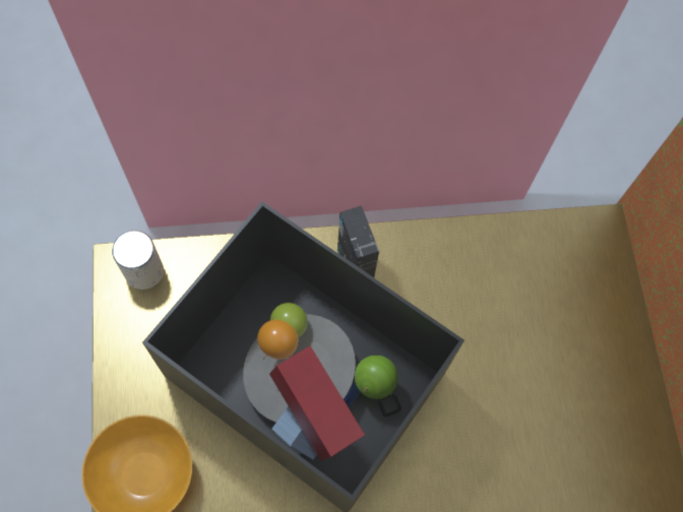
Give the depth of the spot at pixel (45, 12) relative to the camera. Answer in a sentence. It's 8.6 feet away.
What depth would a depth sensor at the camera report for the bowl near (137, 466)? Answer in a sentence. It's roughly 4.8 feet from the lens.
Would you say the box near (357, 240) sits under 2.9 feet away from the camera? (yes/no) No
If I'm looking through this camera, how far away is the can near (137, 259)? Tell me briefly. Close to 4.9 feet.
Say the depth of the charger near (389, 405). Tell me briefly. 4.9 feet or so.
Please report the distance between the lens and the spot at pixel (491, 26). Tell me briefly. Approximately 5.5 feet.
Depth of the spot at pixel (264, 390) from the viewer? Tell me briefly. Around 4.9 feet.
Find the depth of the spot at pixel (274, 315). Tell me briefly. Approximately 4.9 feet.
